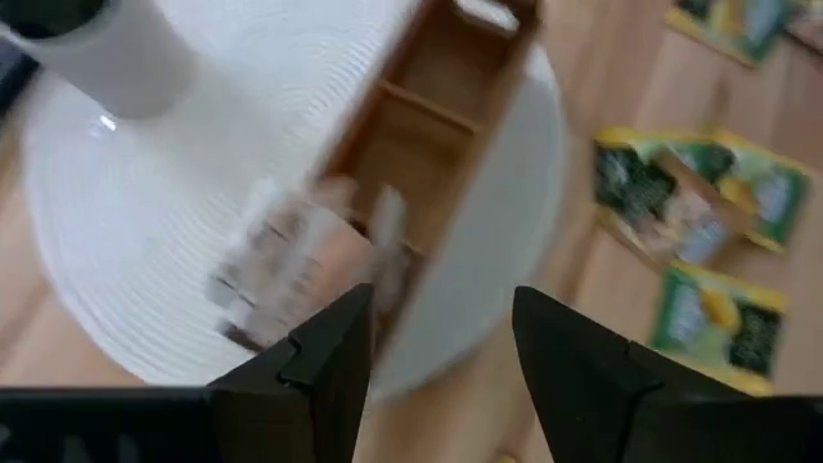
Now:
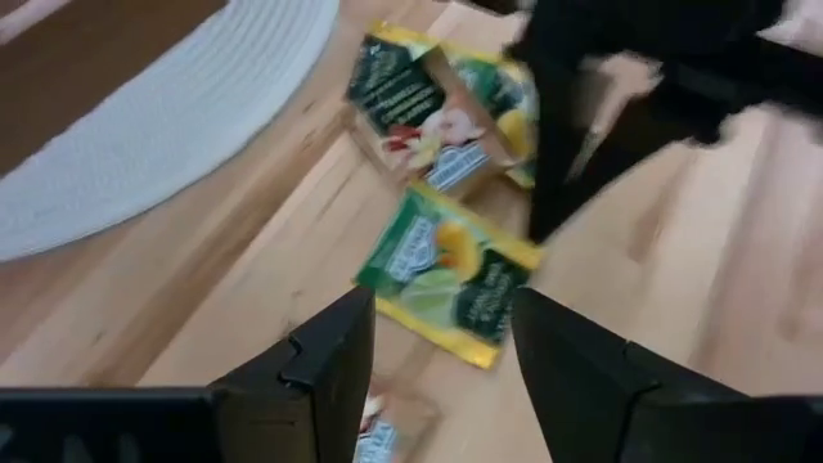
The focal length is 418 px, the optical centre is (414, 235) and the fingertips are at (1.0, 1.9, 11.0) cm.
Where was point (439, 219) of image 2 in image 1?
[699, 287]
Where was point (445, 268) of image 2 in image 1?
[714, 326]
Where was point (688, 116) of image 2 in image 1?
out of view
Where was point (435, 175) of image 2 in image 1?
[685, 251]
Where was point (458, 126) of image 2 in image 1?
[692, 205]
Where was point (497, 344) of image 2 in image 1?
[768, 378]
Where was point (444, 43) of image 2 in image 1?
[661, 136]
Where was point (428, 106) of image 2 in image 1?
[664, 193]
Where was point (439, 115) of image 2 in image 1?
[674, 199]
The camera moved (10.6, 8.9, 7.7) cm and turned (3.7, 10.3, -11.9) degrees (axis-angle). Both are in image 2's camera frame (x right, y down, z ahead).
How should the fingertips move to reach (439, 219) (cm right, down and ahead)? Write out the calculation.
In image 1: (699, 287)
Lens distortion: small
Without the rotation = (699, 287) rotated by (-3.7, -10.3, 11.9) degrees = (586, 354)
Shift in x = 586 - 439 = 147 px
Pixels from centre = 586 - 414 = 172 px
Depth = (focal length · move right - pixels from centre · move ahead) / shift = (418 · 10.6 - 172 · 7.7) / 147 = (4430.8 - 1324.4) / 147 = 3106.4 / 147 = 21.1 cm
Right of the camera = (x - centre x) · depth / focal length = (439 - 414) · 21.1 / 418 = 1.3 cm
Down from the camera = (y - centre y) · depth / focal length = (219 - 235) · 21.1 / 418 = -0.8 cm
Offset = (right, down, depth) - fingertips = (1.3, -0.8, 21.1) - (1.0, 1.9, 11.0) = (0.3, -2.7, 10.1) cm
Between the fingers? no
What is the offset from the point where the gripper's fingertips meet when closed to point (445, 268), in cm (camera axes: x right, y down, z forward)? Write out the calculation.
In image 1: (714, 326)
Lens distortion: small
Without the rotation = (714, 326) rotated by (-3.7, -10.3, 11.9) degrees = (592, 392)
Shift in x = 592 - 445 = 147 px
Pixels from centre = 592 - 414 = 178 px
Depth = (focal length · move right - pixels from centre · move ahead) / shift = (418 · 10.6 - 178 · 7.7) / 147 = (4430.8 - 1370.6) / 147 = 3060.2 / 147 = 20.8 cm
Right of the camera = (x - centre x) · depth / focal length = (445 - 414) · 20.8 / 418 = 1.5 cm
Down from the camera = (y - centre y) · depth / focal length = (268 - 235) · 20.8 / 418 = 1.6 cm
Offset = (right, down, depth) - fingertips = (1.5, 1.6, 20.8) - (1.0, 1.9, 11.0) = (0.5, -0.3, 9.8) cm
Between the fingers? no
